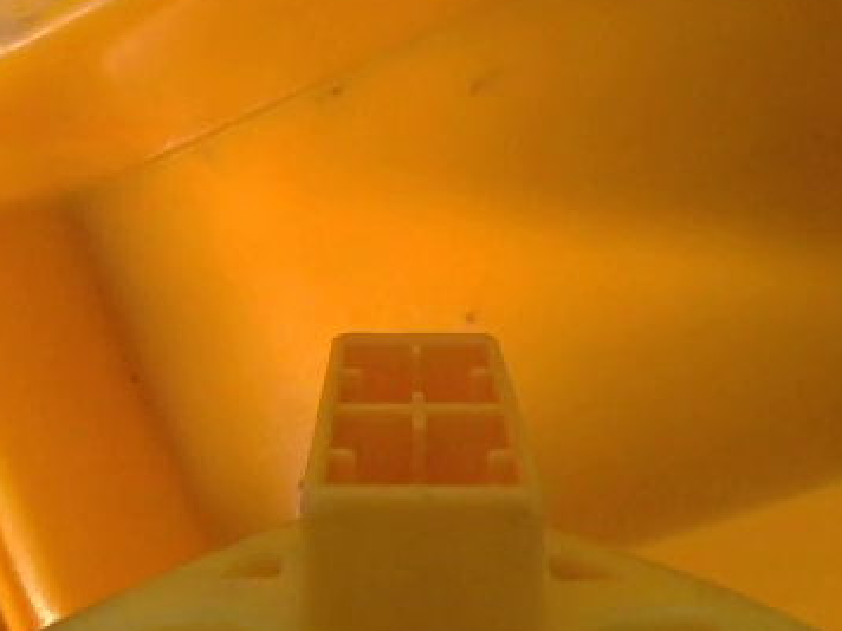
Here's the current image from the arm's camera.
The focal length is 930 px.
Along the tool axis, the yellow bin @ (670,34) sits beyond the tool tip by eight centimetres.
Seen from the wrist camera, the yellow bin @ (670,34) is offset from the fingertips by five centimetres right.
Measured in the wrist cam image, the yellow bin @ (670,34)'s vertical distance from the end effector's aim line is three centimetres up.
